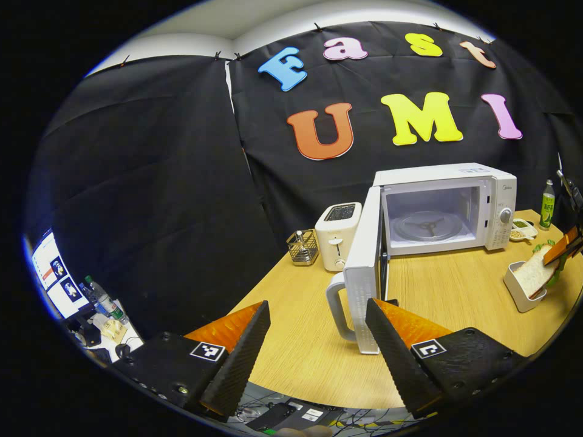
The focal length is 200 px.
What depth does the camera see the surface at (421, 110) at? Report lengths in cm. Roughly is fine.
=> Approximately 56cm.
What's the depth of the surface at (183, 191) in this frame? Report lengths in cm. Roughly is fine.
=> It's 71cm away.
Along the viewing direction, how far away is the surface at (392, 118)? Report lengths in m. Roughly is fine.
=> Maybe 0.63m.
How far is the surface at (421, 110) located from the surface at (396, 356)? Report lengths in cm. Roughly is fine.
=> I get 92cm.
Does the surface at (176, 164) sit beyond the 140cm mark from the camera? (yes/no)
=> No.
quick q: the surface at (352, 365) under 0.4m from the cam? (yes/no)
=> Yes.
